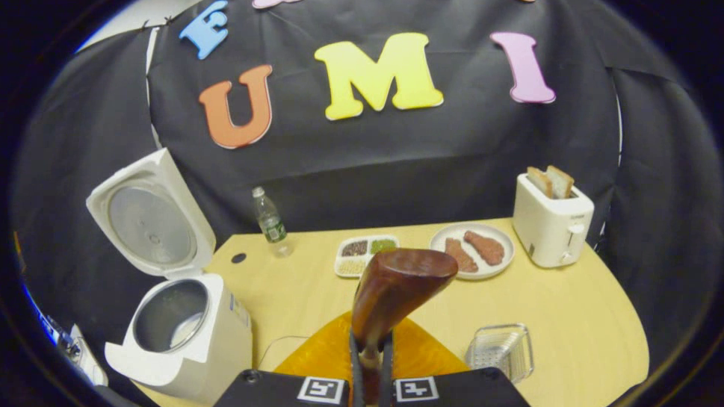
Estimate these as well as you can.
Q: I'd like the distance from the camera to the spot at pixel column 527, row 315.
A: 290 mm.
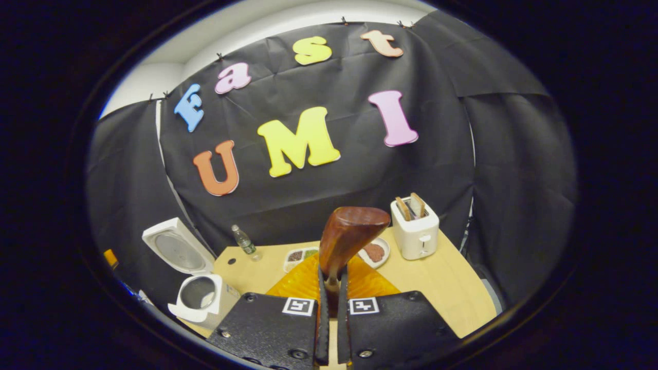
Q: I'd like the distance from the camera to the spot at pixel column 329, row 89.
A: 648 mm.
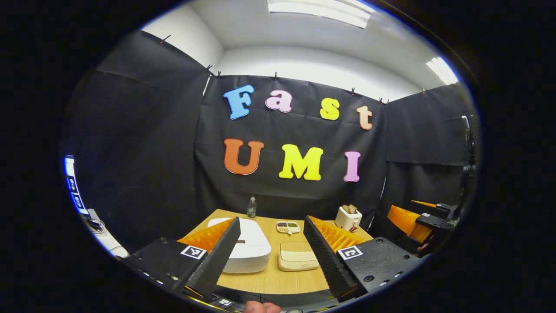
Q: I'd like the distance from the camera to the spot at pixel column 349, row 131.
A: 1018 mm.
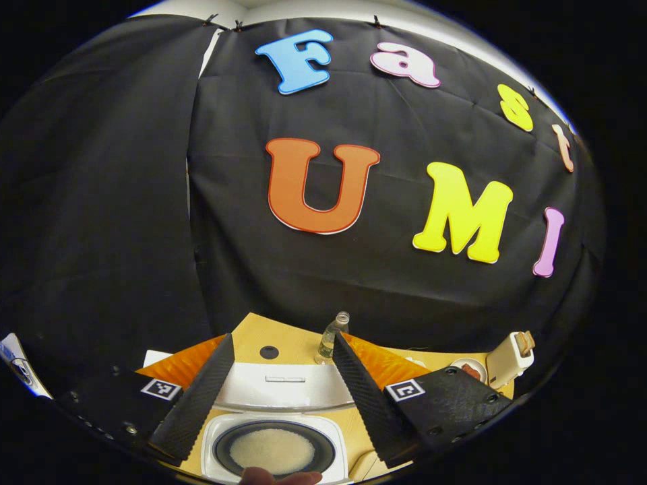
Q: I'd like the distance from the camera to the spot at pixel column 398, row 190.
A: 550 mm.
